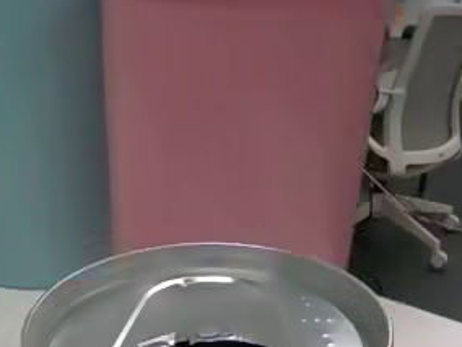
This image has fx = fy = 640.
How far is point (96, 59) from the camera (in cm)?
41.4
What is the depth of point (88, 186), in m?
0.450
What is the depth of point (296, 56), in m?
0.297
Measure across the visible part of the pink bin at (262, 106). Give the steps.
Real size ≈ 14.1 cm
Opposite edges: (106, 105), (368, 120)
Apparent size = √((368 − 106)² + (120 − 105)²) = 262 px
